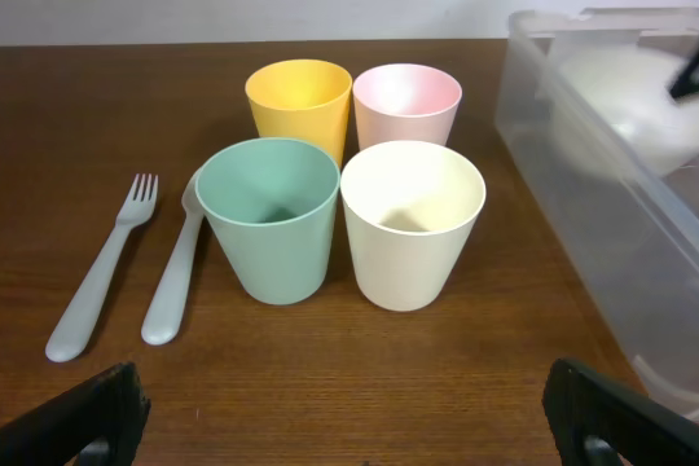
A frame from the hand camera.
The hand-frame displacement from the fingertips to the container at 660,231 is 16.1 centimeters to the right, 2.1 centimeters down and 12.4 centimeters forward.
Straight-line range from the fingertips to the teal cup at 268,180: 19.5 centimeters.
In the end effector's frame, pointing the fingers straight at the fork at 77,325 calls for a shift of 16.5 centimeters to the left and 8.8 centimeters down.
